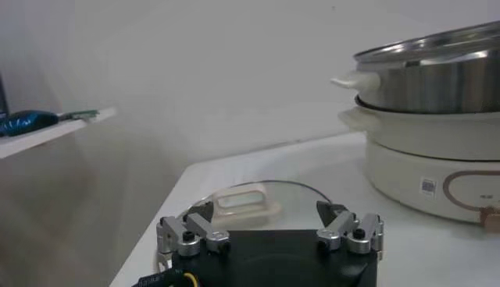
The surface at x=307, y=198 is 0 in above the table.
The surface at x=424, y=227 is 0 in above the table.
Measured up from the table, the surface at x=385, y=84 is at 7 in.
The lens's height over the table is 10 in.
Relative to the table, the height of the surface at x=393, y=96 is 7 in.
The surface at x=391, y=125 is 5 in above the table.
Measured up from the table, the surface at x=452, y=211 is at 1 in.
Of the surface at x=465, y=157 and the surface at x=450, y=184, the surface at x=450, y=184 is lower.
